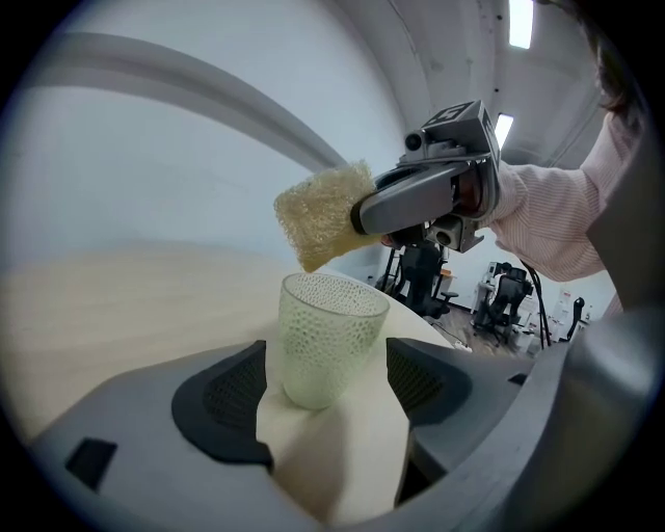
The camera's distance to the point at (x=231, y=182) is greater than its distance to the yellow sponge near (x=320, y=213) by 20.4in.
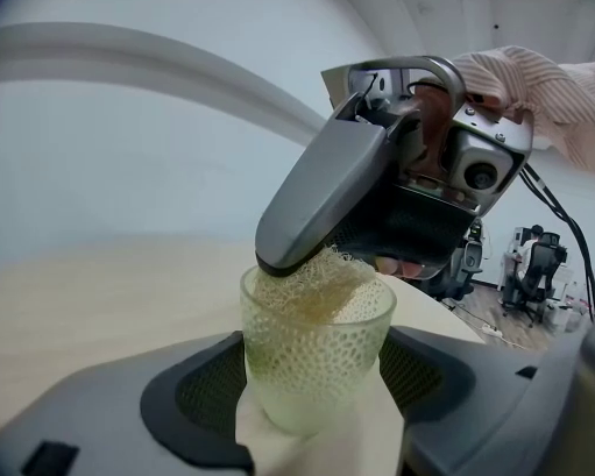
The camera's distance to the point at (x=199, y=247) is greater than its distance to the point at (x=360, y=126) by 17.6in.
